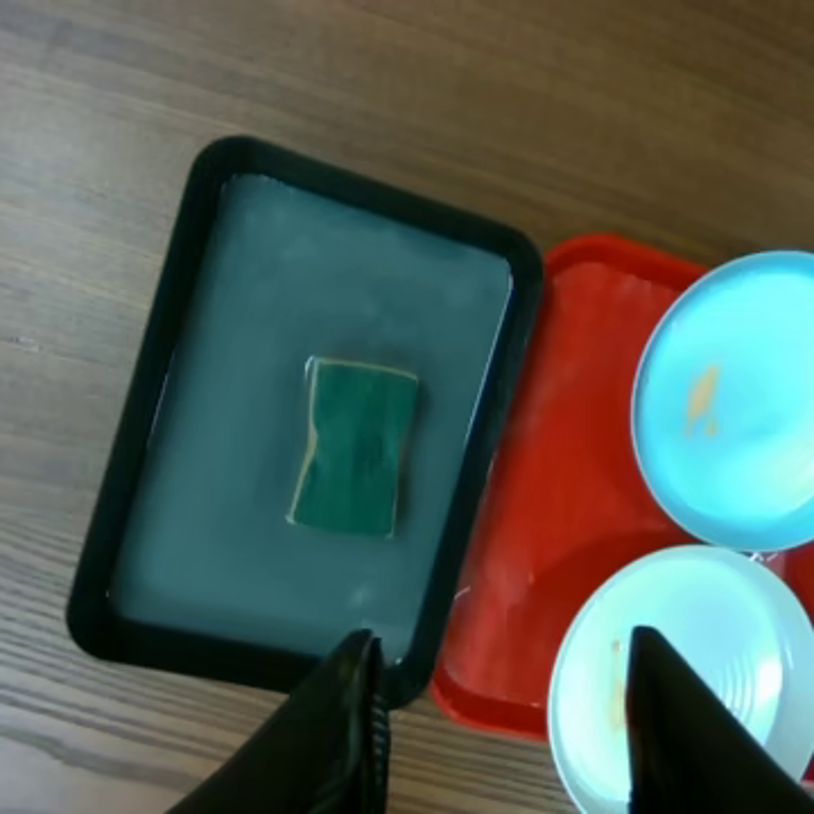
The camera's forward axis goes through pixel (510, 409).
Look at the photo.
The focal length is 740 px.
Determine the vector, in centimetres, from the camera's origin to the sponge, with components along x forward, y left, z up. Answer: (38.7, 7.6, 0.8)
